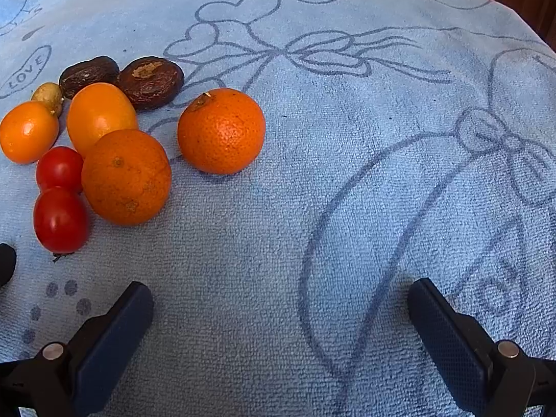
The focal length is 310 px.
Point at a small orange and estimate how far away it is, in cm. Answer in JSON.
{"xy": [221, 130], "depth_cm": 11.9}
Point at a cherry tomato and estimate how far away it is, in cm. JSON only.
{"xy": [59, 213], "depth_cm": 10.4}
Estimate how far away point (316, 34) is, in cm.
21.0
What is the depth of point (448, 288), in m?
0.11
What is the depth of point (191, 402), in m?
0.09
